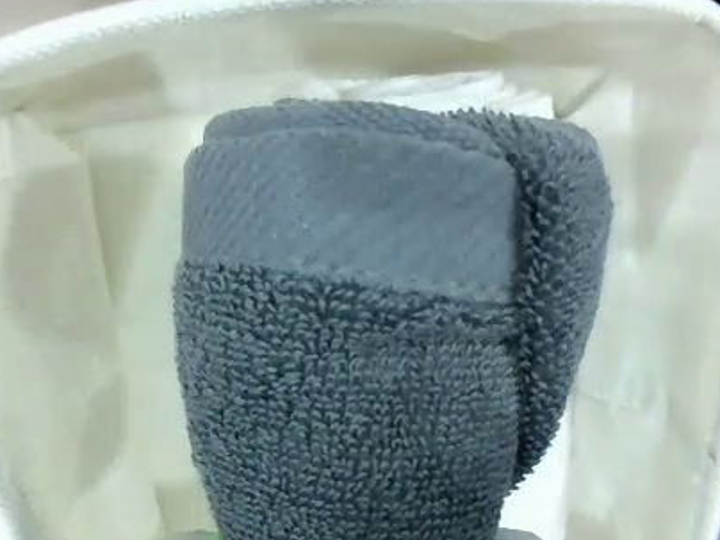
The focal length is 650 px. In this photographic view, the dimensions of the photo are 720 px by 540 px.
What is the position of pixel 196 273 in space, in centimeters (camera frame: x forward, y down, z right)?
(9.1, 0.0, -2.4)

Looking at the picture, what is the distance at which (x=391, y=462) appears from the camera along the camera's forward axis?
8.5 centimetres

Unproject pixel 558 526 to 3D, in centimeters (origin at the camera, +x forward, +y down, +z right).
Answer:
(23.1, 10.0, 7.9)

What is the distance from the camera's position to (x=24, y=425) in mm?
155

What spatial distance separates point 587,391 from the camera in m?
0.253

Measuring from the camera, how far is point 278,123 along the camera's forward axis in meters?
0.088

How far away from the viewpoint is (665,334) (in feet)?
0.695

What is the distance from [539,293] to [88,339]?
0.178 meters

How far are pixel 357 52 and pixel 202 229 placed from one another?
0.367 feet

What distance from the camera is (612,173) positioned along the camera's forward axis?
0.761 feet

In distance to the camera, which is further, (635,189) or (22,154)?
(635,189)

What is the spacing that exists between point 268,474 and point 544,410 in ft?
0.142

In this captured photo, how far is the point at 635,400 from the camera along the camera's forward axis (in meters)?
0.229

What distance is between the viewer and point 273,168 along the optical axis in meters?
0.086

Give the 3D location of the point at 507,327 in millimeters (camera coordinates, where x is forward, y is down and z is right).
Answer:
(89, 8, 21)

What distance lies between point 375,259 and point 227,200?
0.023 meters

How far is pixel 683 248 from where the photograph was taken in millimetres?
199

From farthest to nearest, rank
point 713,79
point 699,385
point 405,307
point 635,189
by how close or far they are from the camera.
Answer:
point 635,189
point 699,385
point 713,79
point 405,307

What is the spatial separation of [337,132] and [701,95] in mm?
136

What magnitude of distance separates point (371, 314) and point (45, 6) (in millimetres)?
206

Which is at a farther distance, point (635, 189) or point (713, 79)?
point (635, 189)

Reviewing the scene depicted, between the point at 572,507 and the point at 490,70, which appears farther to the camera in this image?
the point at 572,507

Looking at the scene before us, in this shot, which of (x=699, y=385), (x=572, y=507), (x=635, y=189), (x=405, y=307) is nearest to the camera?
(x=405, y=307)
